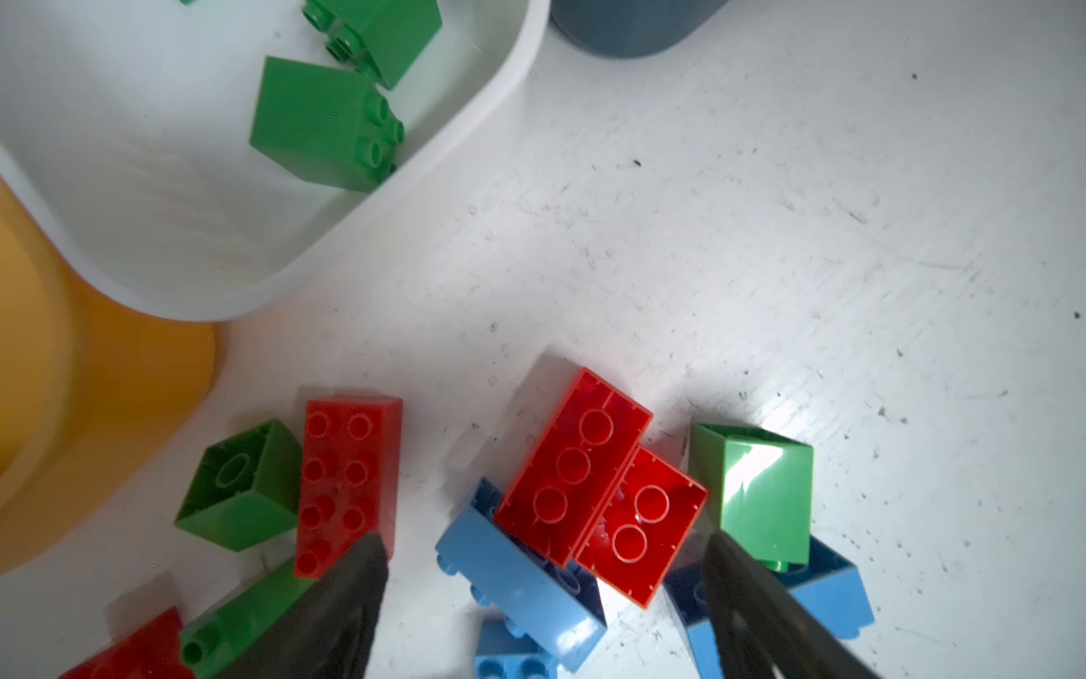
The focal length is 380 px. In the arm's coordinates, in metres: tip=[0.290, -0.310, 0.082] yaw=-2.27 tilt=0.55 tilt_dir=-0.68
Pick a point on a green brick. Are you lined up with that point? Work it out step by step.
Green brick: pixel (758, 488)
Going straight down, the gripper lands at: (539, 486)
Gap right in the picture ~ 0.078 m
Gap up in the picture ~ 0.002 m
Picture right, in the arm's axes = (cos(yaw), sin(yaw)) = (cos(-2.27), sin(-2.27)) = (-0.644, -0.765)
Picture up, in the arm's axes = (-sin(yaw), cos(yaw)) = (0.765, -0.644)
Move = gap right * picture right + gap up * picture up = 0.078 * (-0.644, -0.765) + 0.002 * (0.765, -0.644) = (-0.049, -0.061) m
New position = tip + move = (0.290, -0.310) + (-0.049, -0.061) = (0.241, -0.371) m
Length of the move = sqrt((-0.049)**2 + (-0.061)**2) = 0.078 m
Lined up (within 0.02 m)? 0.078 >= 0.02, so no
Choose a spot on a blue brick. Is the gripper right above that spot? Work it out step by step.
Blue brick: pixel (524, 581)
Going straight down, the gripper lands at: (539, 486)
Gap right in the picture ~ -0.005 m
Gap up in the picture ~ -0.028 m
Picture right, in the arm's axes = (cos(yaw), sin(yaw)) = (cos(-2.27), sin(-2.27)) = (-0.644, -0.765)
Picture up, in the arm's axes = (-sin(yaw), cos(yaw)) = (0.765, -0.644)
Move = gap right * picture right + gap up * picture up = -0.005 * (-0.644, -0.765) + (-0.028) * (0.765, -0.644) = (-0.018, 0.022) m
New position = tip + move = (0.290, -0.310) + (-0.018, 0.022) = (0.272, -0.288) m
Length of the move = sqrt((-0.018)**2 + 0.022**2) = 0.028 m
Lined up (within 0.02 m)? 0.028 >= 0.02, so no
